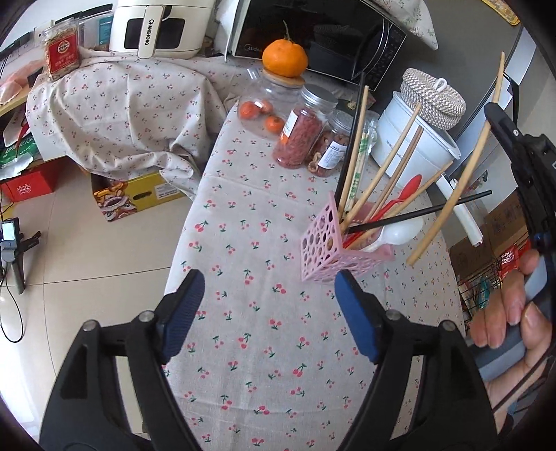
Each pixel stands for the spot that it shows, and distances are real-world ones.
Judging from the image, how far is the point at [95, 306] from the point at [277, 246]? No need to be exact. 52 centimeters
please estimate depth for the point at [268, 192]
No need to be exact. 33 centimeters
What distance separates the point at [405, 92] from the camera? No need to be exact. 33 centimeters
